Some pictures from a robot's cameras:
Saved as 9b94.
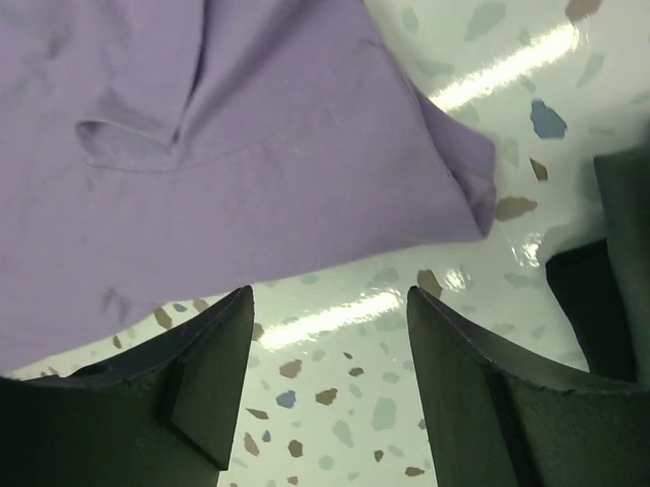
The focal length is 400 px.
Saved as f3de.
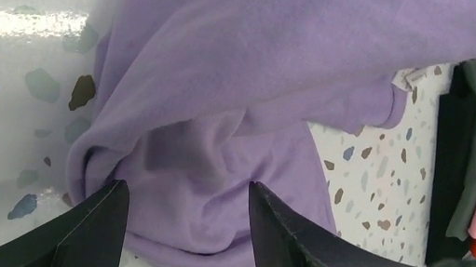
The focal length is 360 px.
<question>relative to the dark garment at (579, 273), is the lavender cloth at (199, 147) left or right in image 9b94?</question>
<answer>Left.</answer>
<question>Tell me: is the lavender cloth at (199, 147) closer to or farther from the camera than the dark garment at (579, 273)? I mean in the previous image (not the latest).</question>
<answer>Farther.</answer>
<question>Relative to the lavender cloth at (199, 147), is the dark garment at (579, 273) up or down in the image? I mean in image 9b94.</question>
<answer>Down.</answer>
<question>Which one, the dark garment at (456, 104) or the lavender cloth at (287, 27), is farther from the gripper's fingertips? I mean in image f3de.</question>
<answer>The dark garment.</answer>
